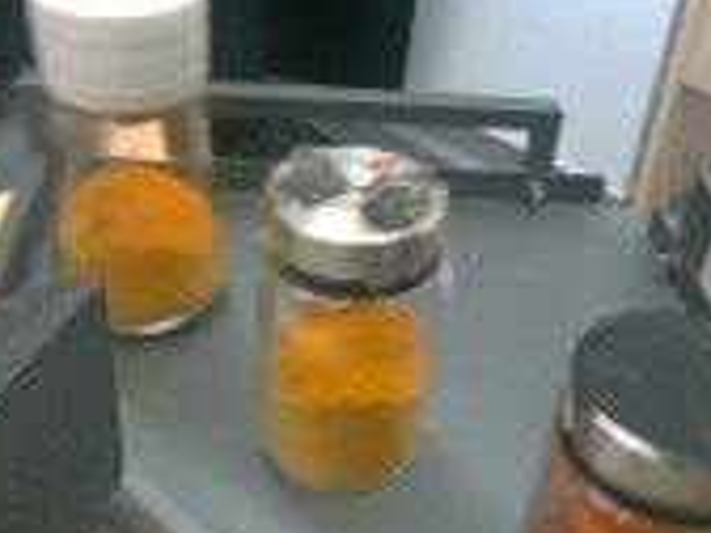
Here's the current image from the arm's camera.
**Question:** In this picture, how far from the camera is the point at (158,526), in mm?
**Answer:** Its depth is about 284 millimeters.

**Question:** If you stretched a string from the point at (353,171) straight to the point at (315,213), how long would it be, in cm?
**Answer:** It comes to 2.5 centimeters.

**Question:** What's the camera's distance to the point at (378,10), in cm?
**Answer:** The point at (378,10) sits about 195.0 centimeters away.

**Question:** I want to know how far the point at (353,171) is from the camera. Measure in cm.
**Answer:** The camera is 28.1 centimeters from the point at (353,171).

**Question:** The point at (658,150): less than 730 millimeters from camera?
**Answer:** no

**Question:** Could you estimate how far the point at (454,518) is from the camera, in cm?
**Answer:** Somewhere near 30.2 centimeters.

